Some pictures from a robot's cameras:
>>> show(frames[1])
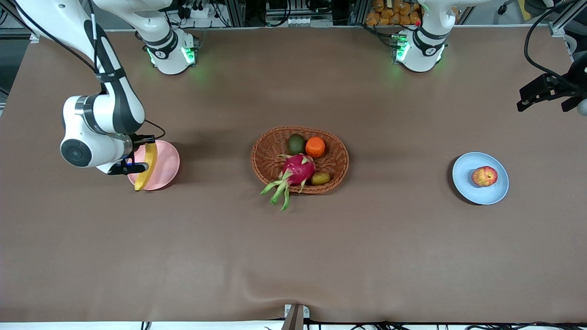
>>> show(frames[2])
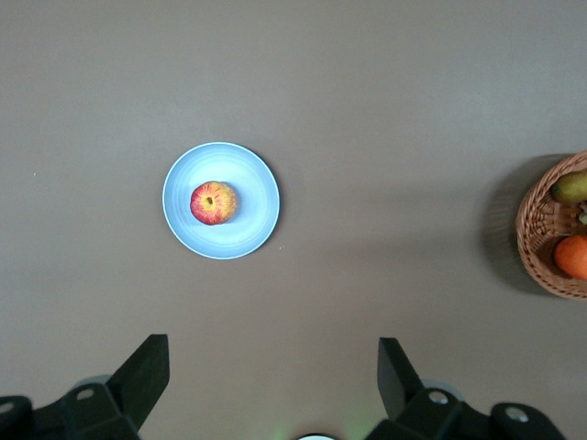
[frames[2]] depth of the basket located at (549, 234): 59.7 centimetres
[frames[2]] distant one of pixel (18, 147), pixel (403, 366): pixel (18, 147)
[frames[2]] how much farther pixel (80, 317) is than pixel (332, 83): 9.0 centimetres
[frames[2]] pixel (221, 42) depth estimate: 57.7 centimetres
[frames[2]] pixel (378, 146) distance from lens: 60.0 centimetres
